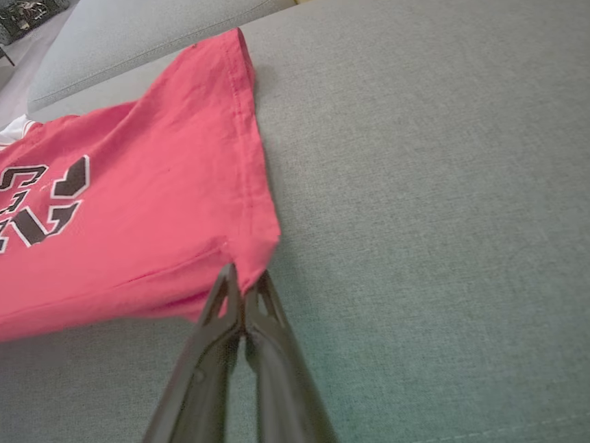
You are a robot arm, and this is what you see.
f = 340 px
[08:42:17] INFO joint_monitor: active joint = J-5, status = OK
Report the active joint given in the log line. The active joint is J-5.
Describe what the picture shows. A gripper is pinching the corner of a red garment with dark, white-edged lettering that lies on a grey-green upholstered surface.
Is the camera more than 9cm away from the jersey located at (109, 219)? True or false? true
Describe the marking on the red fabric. It has dark block-style lettering outlined in white.
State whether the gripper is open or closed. Closed on the fabric
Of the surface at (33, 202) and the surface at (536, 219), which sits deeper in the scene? My answer is the surface at (33, 202).
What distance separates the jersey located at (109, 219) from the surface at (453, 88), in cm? I get 25.6cm.
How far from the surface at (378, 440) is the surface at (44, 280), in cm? About 20.0cm.
